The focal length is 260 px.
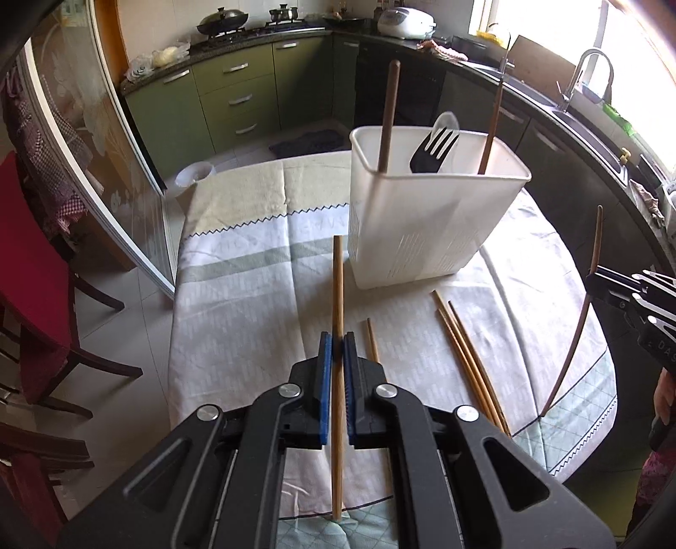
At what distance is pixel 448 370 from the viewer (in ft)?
0.779

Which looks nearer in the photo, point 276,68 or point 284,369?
point 284,369

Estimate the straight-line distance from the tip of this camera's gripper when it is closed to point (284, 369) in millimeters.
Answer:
130

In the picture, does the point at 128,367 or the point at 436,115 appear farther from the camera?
the point at 436,115

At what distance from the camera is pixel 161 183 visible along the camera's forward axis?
52.23 inches

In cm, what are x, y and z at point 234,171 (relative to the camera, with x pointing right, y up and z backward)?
(-16.9, 17.5, -38.5)

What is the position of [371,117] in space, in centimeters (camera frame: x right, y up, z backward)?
(20.8, 94.2, -132.3)

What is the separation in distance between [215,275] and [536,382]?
40.9 centimetres

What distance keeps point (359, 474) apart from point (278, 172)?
41.2 cm

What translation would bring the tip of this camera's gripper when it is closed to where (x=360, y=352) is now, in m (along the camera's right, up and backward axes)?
(0.024, -0.040, -0.118)

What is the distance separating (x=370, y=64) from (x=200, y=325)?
1.455 metres

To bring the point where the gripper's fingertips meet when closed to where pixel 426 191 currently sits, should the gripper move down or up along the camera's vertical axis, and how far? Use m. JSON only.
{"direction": "up", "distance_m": 0.090}

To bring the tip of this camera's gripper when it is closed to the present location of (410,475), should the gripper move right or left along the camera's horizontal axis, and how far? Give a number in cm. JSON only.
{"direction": "right", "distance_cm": 1.8}

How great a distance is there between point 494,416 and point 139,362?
1.272m

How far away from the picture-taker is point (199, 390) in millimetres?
221

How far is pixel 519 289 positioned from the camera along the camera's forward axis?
0.929ft

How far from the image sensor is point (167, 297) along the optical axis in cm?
104.4

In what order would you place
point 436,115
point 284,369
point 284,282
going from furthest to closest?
point 436,115, point 284,282, point 284,369

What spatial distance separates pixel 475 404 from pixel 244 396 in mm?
234

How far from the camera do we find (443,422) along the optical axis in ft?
0.222

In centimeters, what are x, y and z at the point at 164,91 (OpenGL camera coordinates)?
(-91.8, 99.6, -89.4)

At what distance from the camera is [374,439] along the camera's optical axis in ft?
0.220

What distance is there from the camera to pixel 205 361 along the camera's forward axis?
0.237 meters

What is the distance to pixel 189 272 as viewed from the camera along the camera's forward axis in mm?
286

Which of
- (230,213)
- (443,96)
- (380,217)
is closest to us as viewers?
(380,217)

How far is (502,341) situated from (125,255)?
1.528 meters
